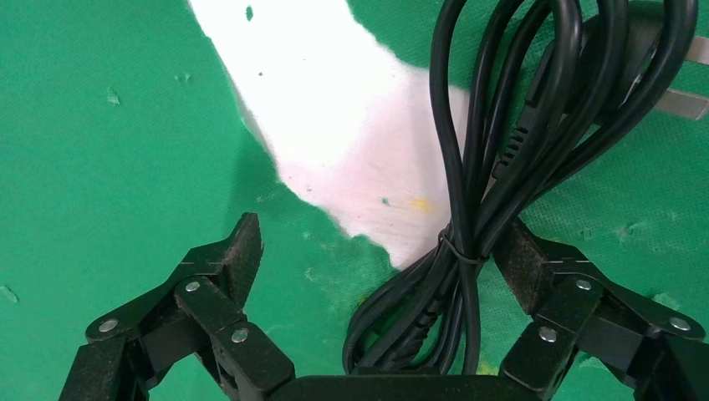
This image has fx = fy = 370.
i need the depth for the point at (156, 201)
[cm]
19.7 centimetres

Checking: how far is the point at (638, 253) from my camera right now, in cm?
14.3 centimetres

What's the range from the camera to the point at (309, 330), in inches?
7.7 inches

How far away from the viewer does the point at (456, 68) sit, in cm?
13.3 centimetres

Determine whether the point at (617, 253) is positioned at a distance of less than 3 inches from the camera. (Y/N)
N

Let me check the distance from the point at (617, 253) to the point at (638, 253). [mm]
7 millimetres

